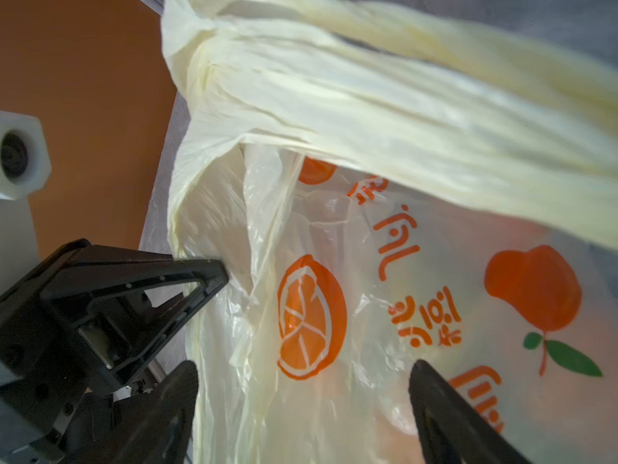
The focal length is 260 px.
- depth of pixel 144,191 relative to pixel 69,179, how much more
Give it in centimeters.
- about 10.6 cm
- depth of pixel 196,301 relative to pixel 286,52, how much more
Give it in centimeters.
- about 8.7 cm
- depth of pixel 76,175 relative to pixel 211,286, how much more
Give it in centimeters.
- about 39.4 cm
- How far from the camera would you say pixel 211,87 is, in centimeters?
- about 9.4 cm
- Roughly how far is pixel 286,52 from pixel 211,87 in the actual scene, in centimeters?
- about 4.2 cm
